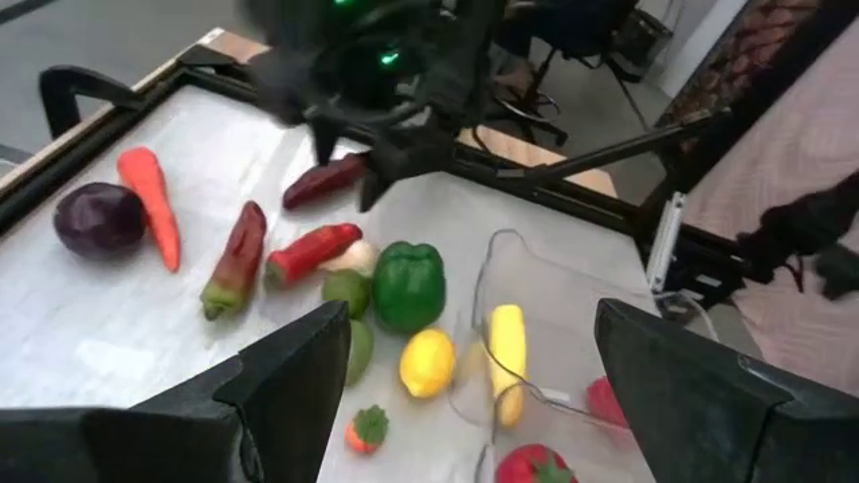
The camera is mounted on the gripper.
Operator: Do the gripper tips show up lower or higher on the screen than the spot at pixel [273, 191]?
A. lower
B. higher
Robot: A
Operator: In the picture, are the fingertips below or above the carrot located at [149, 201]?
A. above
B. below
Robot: B
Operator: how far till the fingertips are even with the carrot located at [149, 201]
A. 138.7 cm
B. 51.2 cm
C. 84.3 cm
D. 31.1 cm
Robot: D
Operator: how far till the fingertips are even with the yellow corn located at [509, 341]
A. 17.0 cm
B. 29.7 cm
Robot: B
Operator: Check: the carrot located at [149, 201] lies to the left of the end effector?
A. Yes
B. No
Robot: A
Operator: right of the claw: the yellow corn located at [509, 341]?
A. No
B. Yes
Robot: B
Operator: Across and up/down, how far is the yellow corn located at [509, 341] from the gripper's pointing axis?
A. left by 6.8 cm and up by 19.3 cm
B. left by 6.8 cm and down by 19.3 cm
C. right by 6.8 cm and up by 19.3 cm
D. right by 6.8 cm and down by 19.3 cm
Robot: D
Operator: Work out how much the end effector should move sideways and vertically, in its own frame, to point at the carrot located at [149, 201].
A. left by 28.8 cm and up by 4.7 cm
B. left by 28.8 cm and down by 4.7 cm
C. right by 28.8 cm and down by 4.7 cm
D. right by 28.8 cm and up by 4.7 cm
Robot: B
